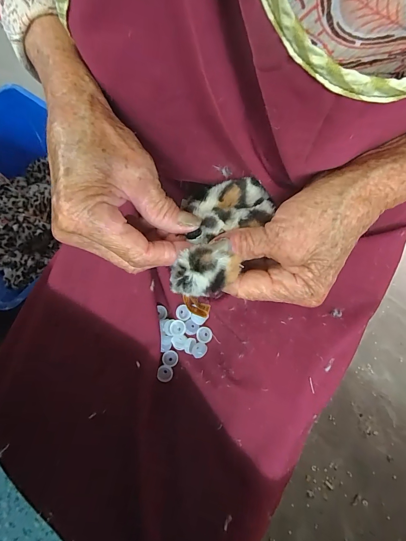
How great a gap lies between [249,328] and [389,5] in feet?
0.735

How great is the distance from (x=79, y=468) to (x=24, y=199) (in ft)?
3.091

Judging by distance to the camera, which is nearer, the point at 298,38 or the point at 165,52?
the point at 298,38

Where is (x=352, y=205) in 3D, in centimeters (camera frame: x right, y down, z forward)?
(8.6, -3.8, 17.1)

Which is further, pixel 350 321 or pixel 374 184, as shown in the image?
pixel 350 321

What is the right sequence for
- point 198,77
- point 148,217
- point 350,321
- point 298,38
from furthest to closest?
point 350,321 > point 148,217 > point 198,77 > point 298,38

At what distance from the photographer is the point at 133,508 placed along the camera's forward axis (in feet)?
0.801

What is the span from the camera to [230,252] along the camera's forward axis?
0.648 ft

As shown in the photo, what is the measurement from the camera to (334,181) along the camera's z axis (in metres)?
0.175

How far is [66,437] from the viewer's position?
27.1cm

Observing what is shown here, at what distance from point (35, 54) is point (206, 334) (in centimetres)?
27.4

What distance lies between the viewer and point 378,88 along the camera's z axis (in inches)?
4.11

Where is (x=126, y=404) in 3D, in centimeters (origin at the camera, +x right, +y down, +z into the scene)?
(-7.4, 12.9, 28.4)

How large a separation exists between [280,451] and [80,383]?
0.633 feet

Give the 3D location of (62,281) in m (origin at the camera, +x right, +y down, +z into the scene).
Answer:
(-0.142, 0.011, 0.298)

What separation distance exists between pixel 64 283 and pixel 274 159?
22.9 centimetres

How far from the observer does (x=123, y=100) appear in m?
0.194

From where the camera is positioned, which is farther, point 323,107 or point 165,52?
point 165,52

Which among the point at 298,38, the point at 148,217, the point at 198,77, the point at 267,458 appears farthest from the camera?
the point at 267,458

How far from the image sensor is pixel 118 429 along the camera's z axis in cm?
27.6

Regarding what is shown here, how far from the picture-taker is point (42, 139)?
3.571 feet

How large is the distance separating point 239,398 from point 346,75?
0.233 m

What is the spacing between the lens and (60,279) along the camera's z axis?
29.8 centimetres
